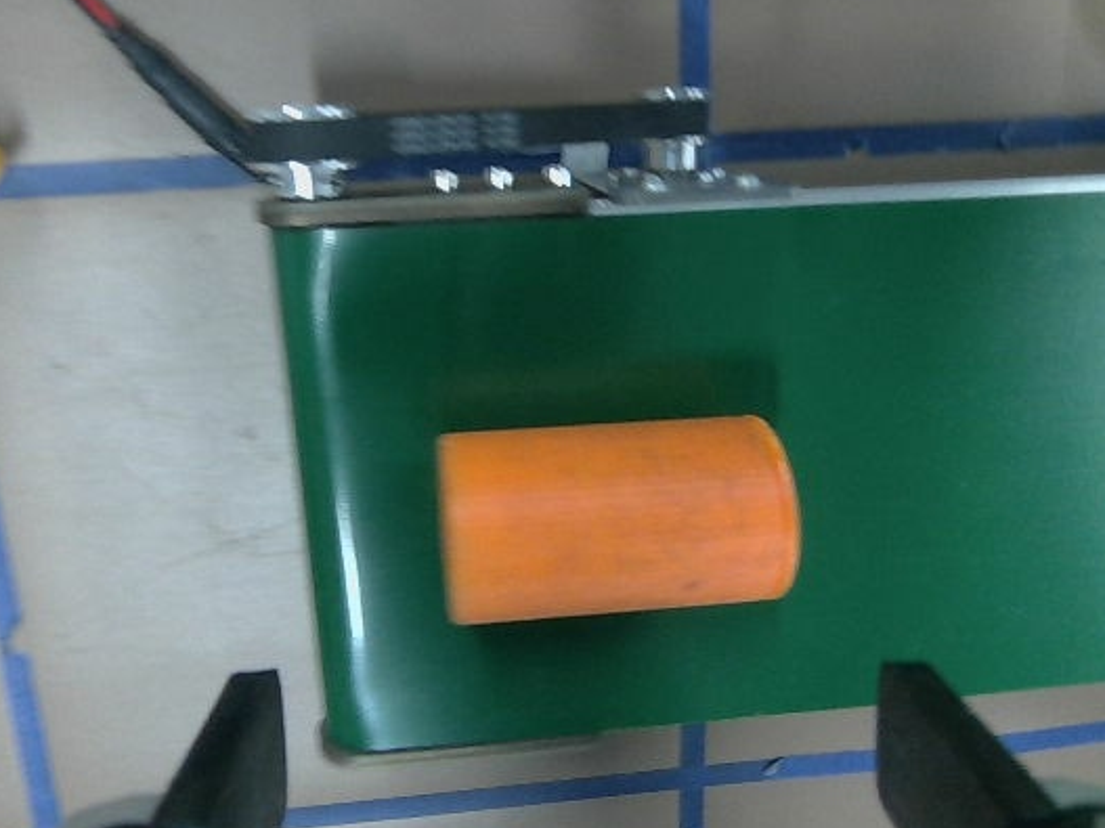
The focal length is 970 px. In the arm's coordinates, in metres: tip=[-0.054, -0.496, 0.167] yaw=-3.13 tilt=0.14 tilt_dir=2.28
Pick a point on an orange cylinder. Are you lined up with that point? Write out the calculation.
Orange cylinder: at (669, 512)
Going straight down, the gripper lands at: (526, 530)
Error right in the picture ≈ 0.034 m
Error up in the picture ≈ 0.002 m
Picture right, in the arm's axes = (cos(yaw), sin(yaw)) = (cos(-3.13), sin(-3.13)) = (-1.000, -0.012)
Picture up, in the arm's axes = (-sin(yaw), cos(yaw)) = (0.012, -1.000)
Move = error right * picture right + error up * picture up = 0.034 * (-1.000, -0.012) + 0.002 * (0.012, -1.000) = (-0.034, -0.002) m
New position = tip + move = (-0.054, -0.496) + (-0.034, -0.002) = (-0.088, -0.498) m
Distance to move = sqrt((-0.034)^2 + (-0.002)^2) = 0.034 m
Lined up (within 0.02 m)? 0.034 >= 0.02, so no
